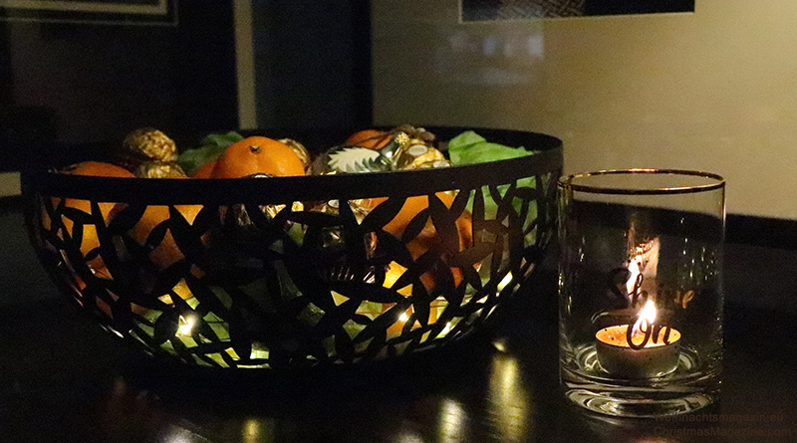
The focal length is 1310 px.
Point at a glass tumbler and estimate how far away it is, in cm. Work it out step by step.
Pixel: (642, 291)
Endpoints: (640, 416), (642, 169)
Apparent size = sqrt((642 - 640)**2 + (416 - 169)**2) = 247 px
Real size ~ 12.1 cm
Depth = focal length * real size / apparent size = 1310 * 12.1 / 247 = 64.2 cm
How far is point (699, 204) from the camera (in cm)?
63.1
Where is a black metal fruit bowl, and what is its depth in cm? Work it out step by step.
Pixel: (297, 255)
Endpoints: (46, 267), (548, 239)
Apparent size = sqrt((548 - 46)**2 + (267 - 239)**2) = 503 px
Real size ~ 24.5 cm
Depth = focal length * real size / apparent size = 1310 * 24.5 / 503 = 63.8 cm
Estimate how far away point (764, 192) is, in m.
0.82
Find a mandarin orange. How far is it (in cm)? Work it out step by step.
Pixel: (87, 208)
Endpoints: (95, 161), (95, 274)
Apparent size = 274 - 161 = 113 px
Real size ~ 6.0 cm
Depth = focal length * real size / apparent size = 1310 * 6.0 / 113 = 69.6 cm
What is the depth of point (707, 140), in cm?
84.4
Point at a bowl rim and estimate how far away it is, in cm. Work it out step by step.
Pixel: (308, 182)
Endpoints: (25, 194), (559, 162)
Apparent size = sqrt((559 - 25)**2 + (194 - 162)**2) = 535 px
Real size ~ 25.3 cm
Depth = focal length * real size / apparent size = 1310 * 25.3 / 535 = 61.9 cm
